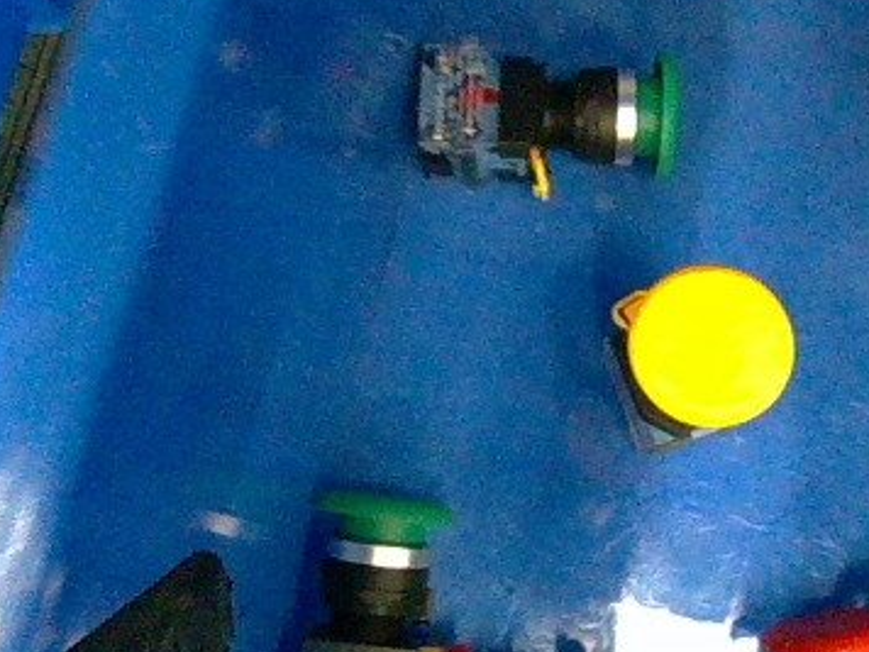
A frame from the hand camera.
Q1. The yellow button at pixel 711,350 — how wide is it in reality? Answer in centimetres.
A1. 3.6 cm, roughly.

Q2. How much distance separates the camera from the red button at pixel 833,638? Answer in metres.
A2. The depth is 0.238 m.

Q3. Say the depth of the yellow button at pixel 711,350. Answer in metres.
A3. Maybe 0.209 m.

